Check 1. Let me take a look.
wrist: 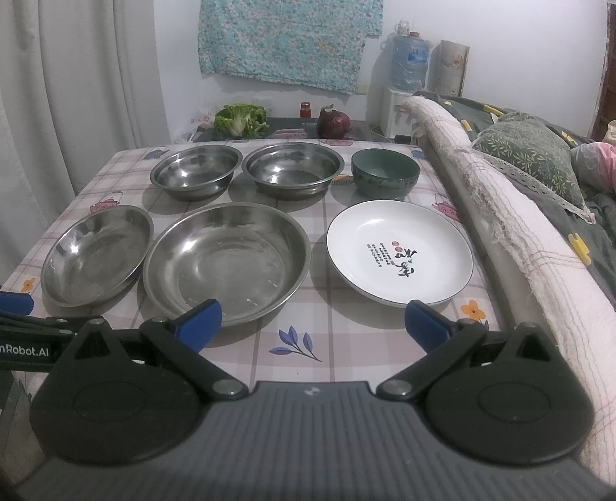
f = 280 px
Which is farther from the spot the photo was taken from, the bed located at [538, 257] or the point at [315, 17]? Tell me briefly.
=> The point at [315, 17], by depth.
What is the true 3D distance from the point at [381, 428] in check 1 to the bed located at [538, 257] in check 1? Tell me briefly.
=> Estimated: 14.4 inches.
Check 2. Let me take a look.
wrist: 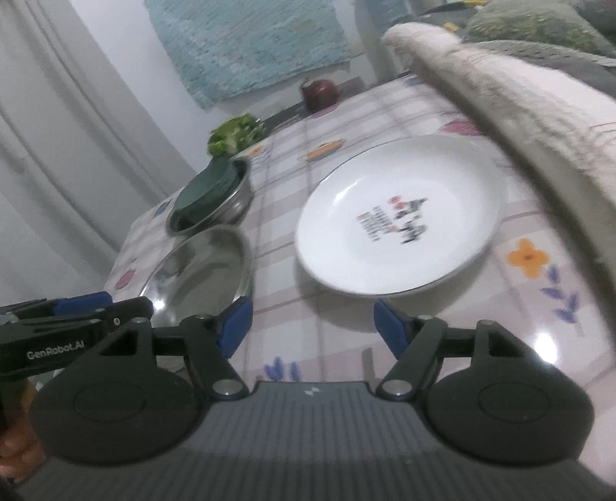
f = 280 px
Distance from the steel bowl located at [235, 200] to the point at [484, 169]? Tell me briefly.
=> Estimated: 11.8 inches.
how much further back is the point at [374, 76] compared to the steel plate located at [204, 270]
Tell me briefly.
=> I'd say 60.8 inches.
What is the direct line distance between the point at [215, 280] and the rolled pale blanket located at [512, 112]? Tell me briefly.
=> They're about 15.4 inches apart.
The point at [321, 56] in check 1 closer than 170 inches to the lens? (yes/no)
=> yes
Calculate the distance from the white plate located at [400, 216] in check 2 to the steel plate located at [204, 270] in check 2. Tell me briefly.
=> Looks like 9.5 inches.
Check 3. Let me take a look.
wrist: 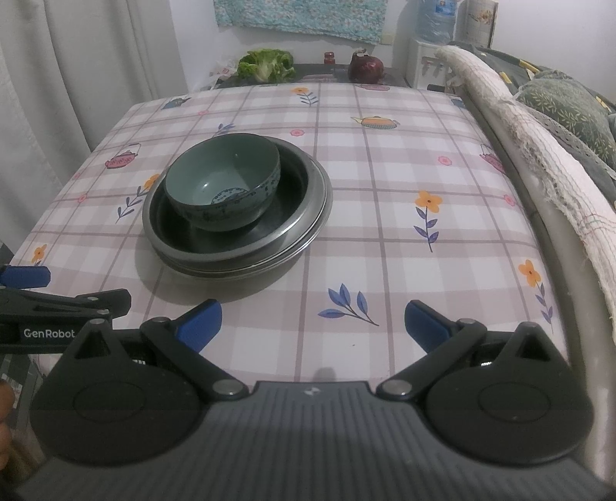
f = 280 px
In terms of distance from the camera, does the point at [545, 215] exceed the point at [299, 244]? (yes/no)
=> yes
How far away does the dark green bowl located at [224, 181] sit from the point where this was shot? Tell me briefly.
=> Maybe 12.2 inches.
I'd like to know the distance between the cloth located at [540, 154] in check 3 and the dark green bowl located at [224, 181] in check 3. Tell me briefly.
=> About 17.7 inches apart.
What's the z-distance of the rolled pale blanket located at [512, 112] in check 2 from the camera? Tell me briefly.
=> The rolled pale blanket located at [512, 112] in check 2 sits about 9.3 inches away.
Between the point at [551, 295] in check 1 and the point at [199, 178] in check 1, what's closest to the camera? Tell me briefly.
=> That would be the point at [551, 295] in check 1.
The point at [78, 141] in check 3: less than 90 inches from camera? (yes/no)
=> yes
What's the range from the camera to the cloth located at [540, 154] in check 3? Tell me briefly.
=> Roughly 12.8 inches.
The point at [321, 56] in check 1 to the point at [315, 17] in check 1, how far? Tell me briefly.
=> That's roughly 12.5 inches.
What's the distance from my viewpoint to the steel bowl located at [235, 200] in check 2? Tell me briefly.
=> Approximately 14.8 inches.
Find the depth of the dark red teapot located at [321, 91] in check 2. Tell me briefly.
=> About 25.2 inches from the camera.
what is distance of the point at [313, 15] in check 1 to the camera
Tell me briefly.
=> It's 64.1 inches away.
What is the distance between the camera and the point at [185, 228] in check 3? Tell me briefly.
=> The depth is 10.6 inches.
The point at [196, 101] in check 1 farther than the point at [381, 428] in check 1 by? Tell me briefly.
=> Roughly 75.8 inches farther from the camera.
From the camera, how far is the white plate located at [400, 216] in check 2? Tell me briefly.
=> Depth: 9.7 inches.
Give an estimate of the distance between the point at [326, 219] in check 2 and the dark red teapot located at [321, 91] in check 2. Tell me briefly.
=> Straight line: 19.4 inches.
